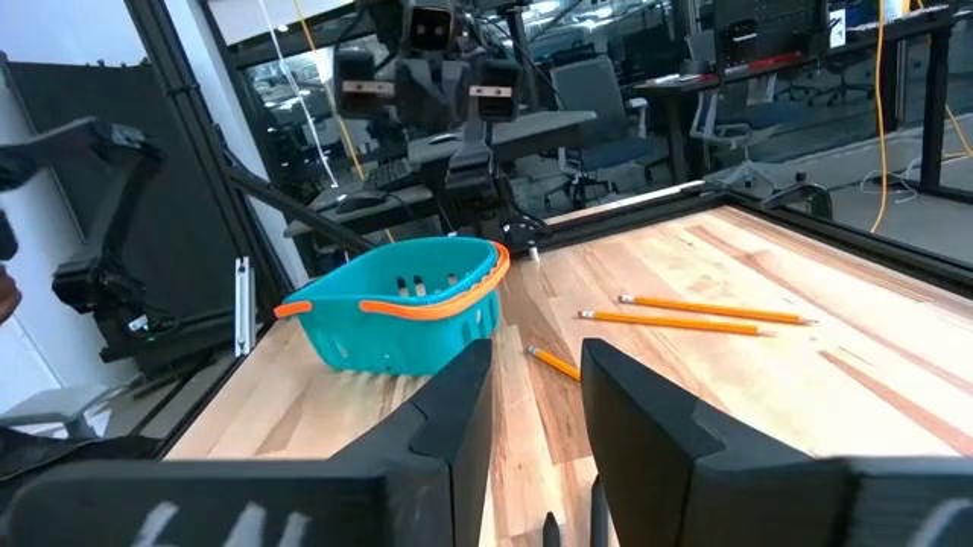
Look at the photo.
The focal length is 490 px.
1. would 70 cm of forward travel leave the gripper short of the pen at 535,350
no
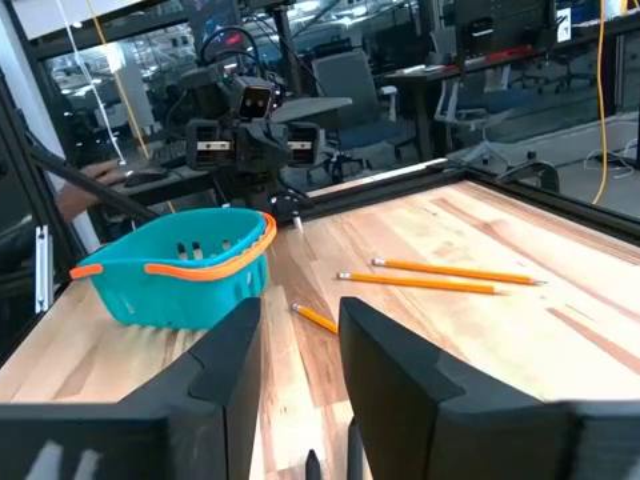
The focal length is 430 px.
2. would 70 cm of forward travel leave the gripper short of the basket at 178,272
no
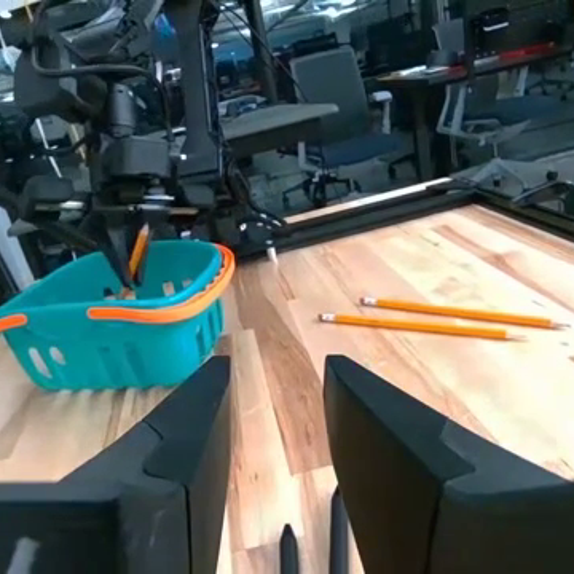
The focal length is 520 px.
3. would 10 cm of forward travel leave the gripper short of the basket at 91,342
yes
